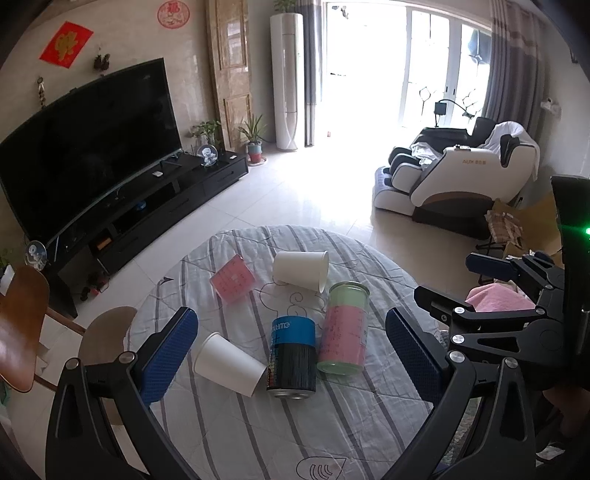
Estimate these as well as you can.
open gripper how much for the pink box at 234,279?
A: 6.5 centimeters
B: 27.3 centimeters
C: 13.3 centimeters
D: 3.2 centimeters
A
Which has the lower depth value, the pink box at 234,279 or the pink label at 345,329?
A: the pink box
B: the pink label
B
